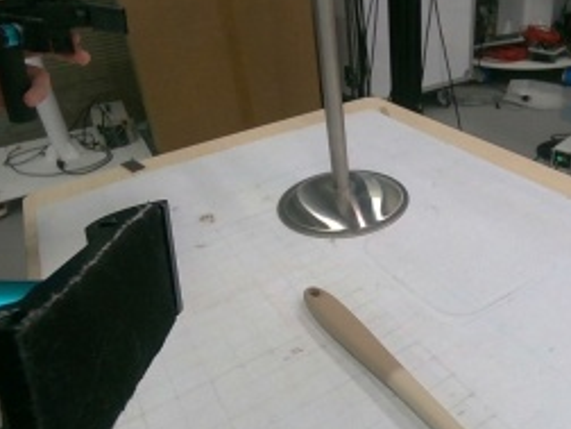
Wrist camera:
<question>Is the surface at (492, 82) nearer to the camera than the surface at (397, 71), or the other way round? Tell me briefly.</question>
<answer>Should be the surface at (397, 71).</answer>
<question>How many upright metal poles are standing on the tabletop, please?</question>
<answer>There is one upright metal pole on the tabletop.</answer>
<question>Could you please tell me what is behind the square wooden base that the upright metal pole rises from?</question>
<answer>The base is round and shiny metal, not square wood</answer>
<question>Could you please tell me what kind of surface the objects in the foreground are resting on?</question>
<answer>A white tabletop with light-coloured edging</answer>
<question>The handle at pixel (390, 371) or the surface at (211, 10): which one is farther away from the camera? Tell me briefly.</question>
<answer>I'd go with the surface at (211, 10).</answer>
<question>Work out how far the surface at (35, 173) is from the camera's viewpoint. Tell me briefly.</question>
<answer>About 7.3 feet from the camera.</answer>
